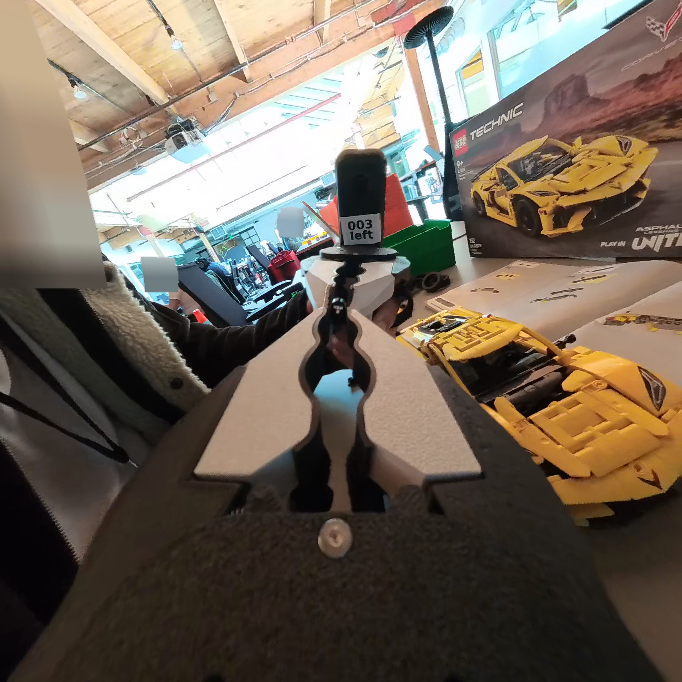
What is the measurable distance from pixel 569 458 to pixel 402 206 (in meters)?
1.220

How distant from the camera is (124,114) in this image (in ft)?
13.740

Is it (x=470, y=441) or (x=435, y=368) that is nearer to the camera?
(x=470, y=441)

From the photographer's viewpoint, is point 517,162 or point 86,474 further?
point 517,162

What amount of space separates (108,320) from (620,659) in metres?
0.370

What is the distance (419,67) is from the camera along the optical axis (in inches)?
175.96

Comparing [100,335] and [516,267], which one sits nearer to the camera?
[100,335]

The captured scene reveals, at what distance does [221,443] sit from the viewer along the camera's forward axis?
7.1 centimetres

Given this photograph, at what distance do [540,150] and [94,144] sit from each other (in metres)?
5.496

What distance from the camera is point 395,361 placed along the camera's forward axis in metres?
0.097

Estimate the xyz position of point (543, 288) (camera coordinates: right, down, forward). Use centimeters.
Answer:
(28.7, -7.5, 40.5)

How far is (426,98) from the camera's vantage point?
4.596 m

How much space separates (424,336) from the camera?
0.310 m

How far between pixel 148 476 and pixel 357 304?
125mm

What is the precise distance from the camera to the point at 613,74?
1.079 feet

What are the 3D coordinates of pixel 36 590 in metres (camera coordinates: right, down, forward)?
(-0.192, 0.157, 0.181)

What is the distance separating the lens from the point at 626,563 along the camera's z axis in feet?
0.474

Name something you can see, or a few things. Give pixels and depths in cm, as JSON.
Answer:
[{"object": "green bin", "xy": [424, 243], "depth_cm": 65.5}, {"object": "partly built yellow lego car", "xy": [553, 424], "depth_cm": 18.1}, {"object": "open instruction booklet", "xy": [553, 291], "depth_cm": 37.7}]
